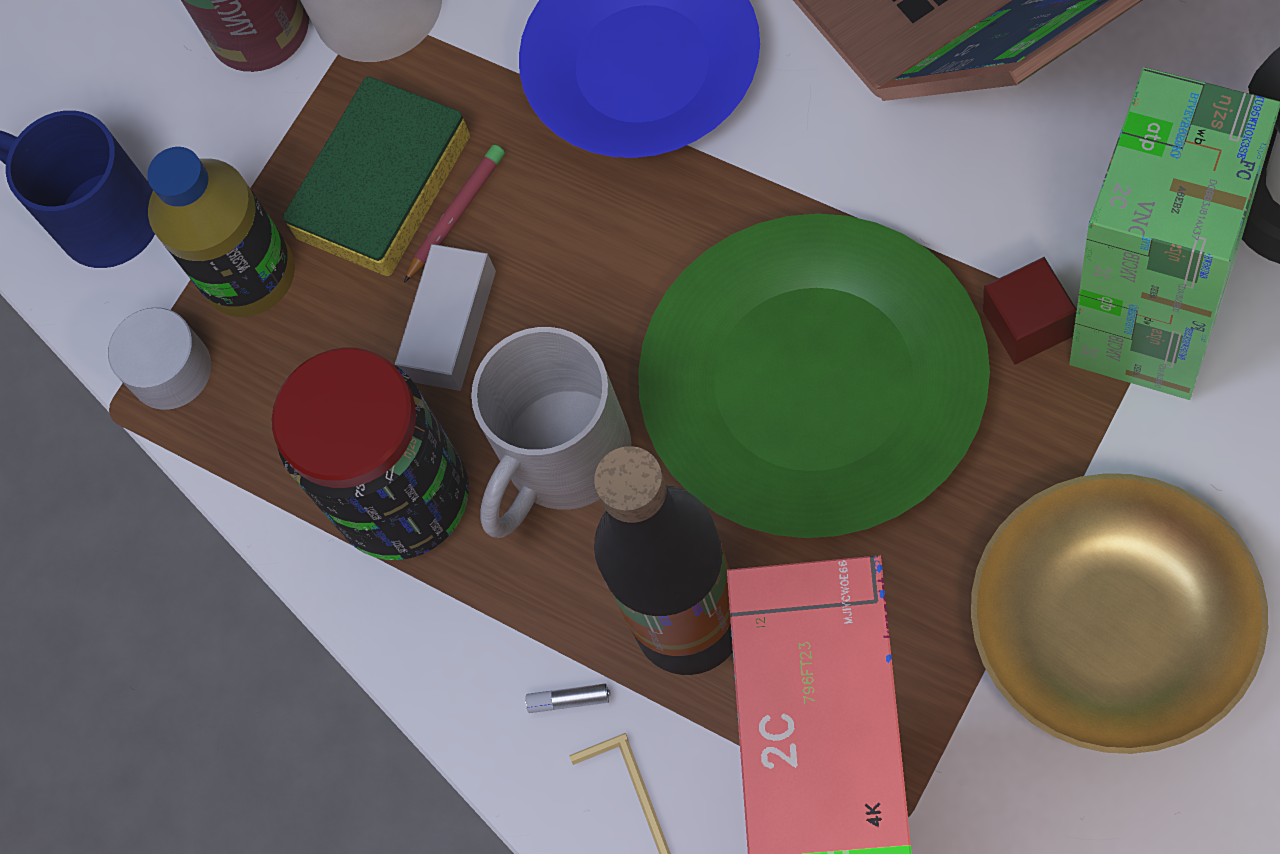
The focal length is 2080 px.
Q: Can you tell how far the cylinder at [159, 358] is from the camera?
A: Seen from the camera, the cylinder at [159, 358] lies at a depth of 119.4 cm.
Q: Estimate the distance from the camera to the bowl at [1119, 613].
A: Relative to the camera, the bowl at [1119, 613] sits at a depth of 109.7 cm.
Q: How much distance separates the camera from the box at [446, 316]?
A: From where the picture was taken, the box at [446, 316] is about 119.0 cm away.
